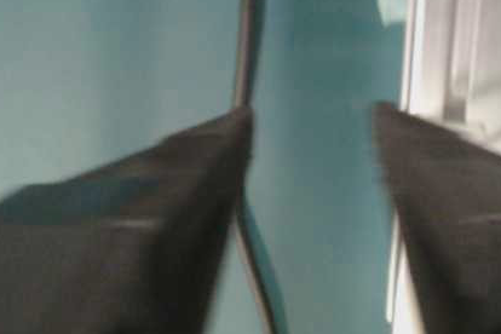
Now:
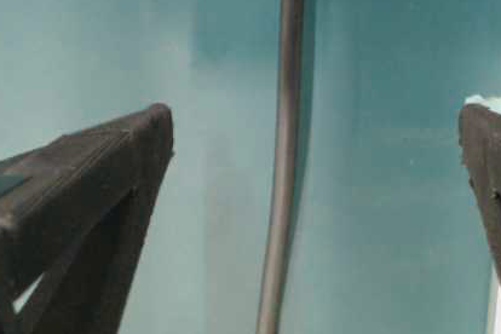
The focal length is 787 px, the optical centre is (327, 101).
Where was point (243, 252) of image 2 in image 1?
[218, 91]
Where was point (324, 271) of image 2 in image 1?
[277, 107]
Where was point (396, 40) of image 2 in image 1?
out of view
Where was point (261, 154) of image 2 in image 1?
[231, 14]
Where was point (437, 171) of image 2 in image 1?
[358, 29]
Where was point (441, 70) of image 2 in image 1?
out of view
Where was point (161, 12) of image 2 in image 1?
out of view
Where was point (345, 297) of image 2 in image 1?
[292, 128]
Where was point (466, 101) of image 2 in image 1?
out of view
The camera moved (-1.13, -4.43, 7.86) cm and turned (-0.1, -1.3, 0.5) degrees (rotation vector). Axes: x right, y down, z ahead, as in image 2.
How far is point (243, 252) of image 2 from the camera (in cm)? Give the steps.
In image 1: (218, 91)
Lens distortion: small
With the camera's turn undone = (218, 91) rotated by (0.1, 1.3, -0.5) degrees = (236, 91)
Parallax in y = 91 − 252 = -161 px
Pixels from centre = 91 − 101 = -10 px
Depth = (focal length × move down − pixels from centre × move ahead) ÷ parallax = (787 × (-4.43) − (-10) × 7.86) ÷ (-161) = (-3486.41 − (-78.6)) ÷ (-161) = -3407.81 ÷ (-161) = 21.2 cm
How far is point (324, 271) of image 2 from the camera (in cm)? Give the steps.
In image 1: (277, 107)
Lens distortion: small
With the camera's turn undone = (277, 107) rotated by (0.1, 1.3, -0.5) degrees = (295, 106)
Parallax in y = 106 − 271 = -165 px
Pixels from centre = 106 − 101 = 5 px
Depth = (focal length × move down − pixels from centre × move ahead) ÷ parallax = (787 × (-4.43) − 5 × 7.86) ÷ (-165) = (-3486.41 − 39.3) ÷ (-165) = -3525.71 ÷ (-165) = 21.4 cm
